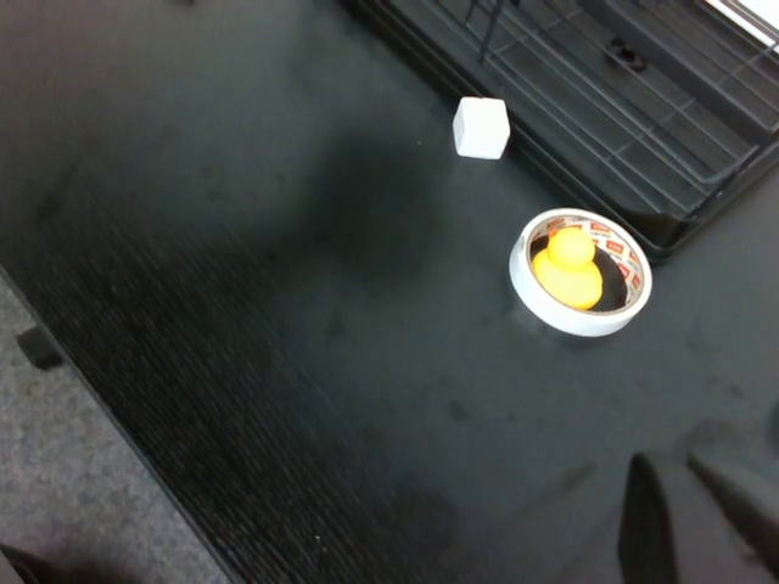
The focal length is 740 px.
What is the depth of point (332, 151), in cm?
54.0
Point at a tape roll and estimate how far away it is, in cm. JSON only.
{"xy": [559, 314], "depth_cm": 49.5}
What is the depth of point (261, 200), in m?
0.504
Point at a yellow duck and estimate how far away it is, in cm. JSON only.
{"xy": [567, 269], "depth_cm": 49.7}
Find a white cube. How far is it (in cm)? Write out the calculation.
Location: (481, 128)
Edge pixels: (479, 159), (483, 98)
Size in pixels = √((483 − 479)² + (159 − 98)²) = 61 px
Actual size ≈ 4.5 cm
Depth = focal length × actual size / size in pixels = 740 × 4.5 / 61 = 54.6 cm
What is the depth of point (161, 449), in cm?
40.8
